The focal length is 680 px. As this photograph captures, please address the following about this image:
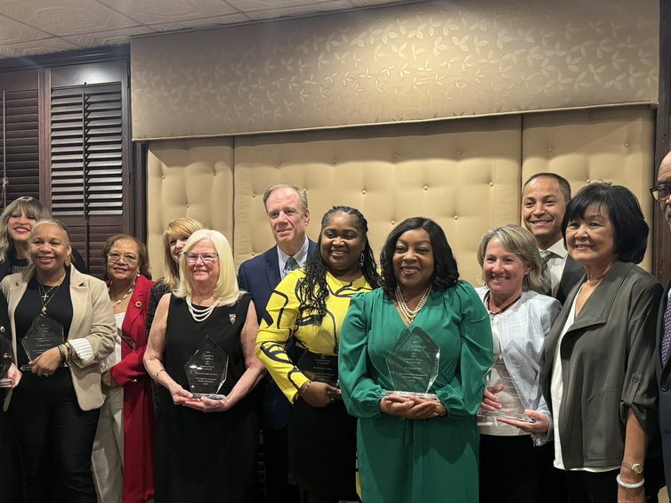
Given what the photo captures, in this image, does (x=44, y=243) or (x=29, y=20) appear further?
(x=29, y=20)

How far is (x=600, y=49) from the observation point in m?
3.34

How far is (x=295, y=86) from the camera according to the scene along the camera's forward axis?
3.87m

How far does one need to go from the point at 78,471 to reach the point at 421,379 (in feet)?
5.04

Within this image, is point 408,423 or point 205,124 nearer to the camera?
point 408,423

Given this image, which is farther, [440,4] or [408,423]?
[440,4]

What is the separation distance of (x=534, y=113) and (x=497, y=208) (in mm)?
506

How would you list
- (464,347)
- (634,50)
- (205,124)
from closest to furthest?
(464,347) → (634,50) → (205,124)

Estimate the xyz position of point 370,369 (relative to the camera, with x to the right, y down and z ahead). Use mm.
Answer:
(112, 378, 2153)

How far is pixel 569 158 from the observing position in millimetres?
3442

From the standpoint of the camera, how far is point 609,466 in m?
1.85

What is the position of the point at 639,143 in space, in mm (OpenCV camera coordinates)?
(1459, -513, 3353)

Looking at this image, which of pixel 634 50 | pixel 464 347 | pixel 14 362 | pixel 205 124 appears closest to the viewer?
pixel 464 347

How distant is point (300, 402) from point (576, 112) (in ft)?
6.94

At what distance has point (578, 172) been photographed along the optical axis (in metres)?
3.42

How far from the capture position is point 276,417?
2655 mm

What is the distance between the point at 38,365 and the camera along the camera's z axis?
2597 millimetres

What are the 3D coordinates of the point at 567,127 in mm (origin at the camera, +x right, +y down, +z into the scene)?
(1152, -611, 3463)

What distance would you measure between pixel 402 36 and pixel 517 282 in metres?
1.94

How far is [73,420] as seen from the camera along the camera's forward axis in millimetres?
2672

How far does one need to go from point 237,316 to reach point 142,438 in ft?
2.98

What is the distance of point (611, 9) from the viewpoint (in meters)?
3.34

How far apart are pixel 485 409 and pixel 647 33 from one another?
84.8 inches
